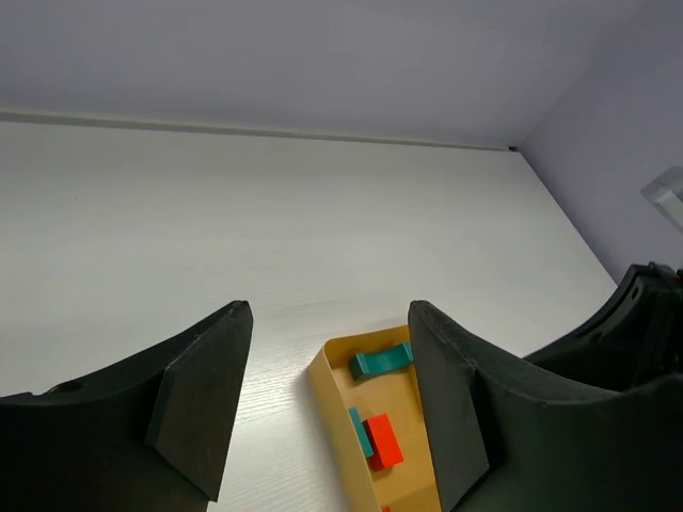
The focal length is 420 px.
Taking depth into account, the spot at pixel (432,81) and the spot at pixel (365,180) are 0.228 m apart.
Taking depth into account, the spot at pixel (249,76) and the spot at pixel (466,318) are 0.478 m apart.
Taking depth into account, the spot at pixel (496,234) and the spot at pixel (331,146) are 0.327 m apart.
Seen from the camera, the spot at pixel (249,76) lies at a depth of 0.618 m.
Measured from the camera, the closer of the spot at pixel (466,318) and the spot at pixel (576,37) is the spot at pixel (466,318).
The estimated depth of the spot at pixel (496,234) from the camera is 0.737 m.
